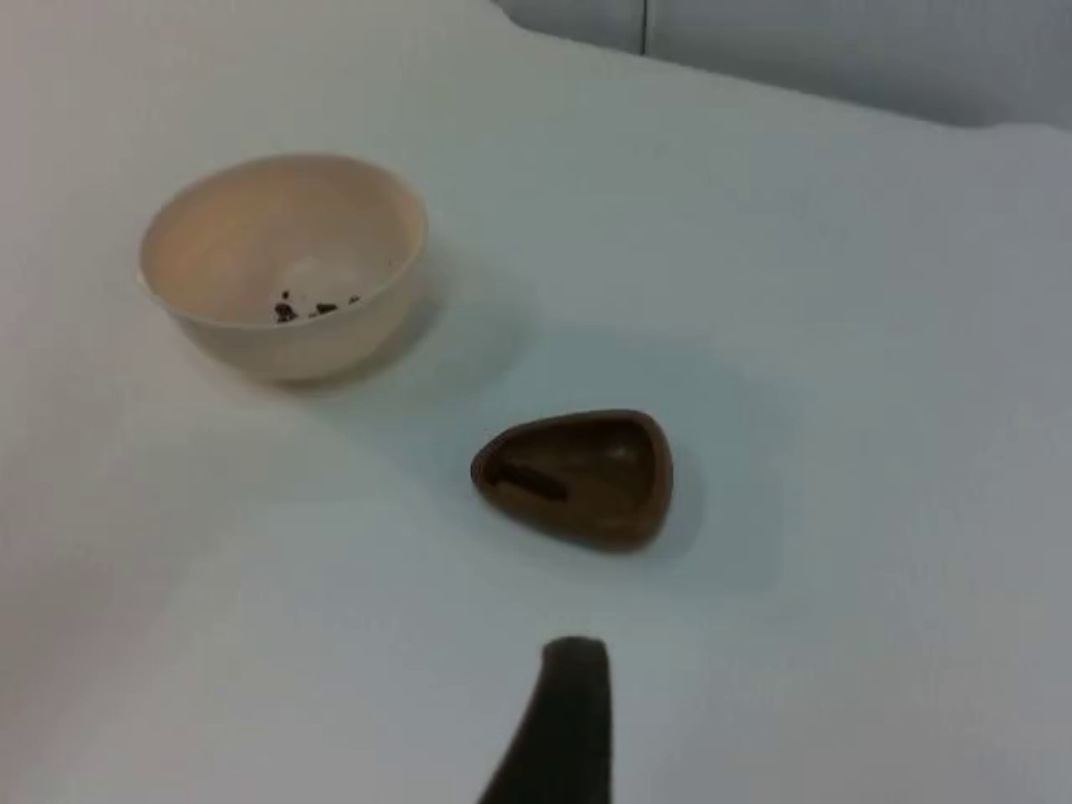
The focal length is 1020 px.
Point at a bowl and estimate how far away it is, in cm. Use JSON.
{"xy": [287, 262], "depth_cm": 59.4}
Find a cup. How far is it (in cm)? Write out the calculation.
Pixel: (578, 478)
Edges: (473, 481), (672, 481)
Size in the image = 672 − 473 = 199 px
Actual size ≈ 9.4 cm
Depth = focal length × actual size ÷ size in the image = 1020 × 9.4 ÷ 199 = 48.2 cm
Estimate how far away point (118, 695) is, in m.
0.431
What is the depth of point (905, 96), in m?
0.735
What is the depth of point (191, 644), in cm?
44.7
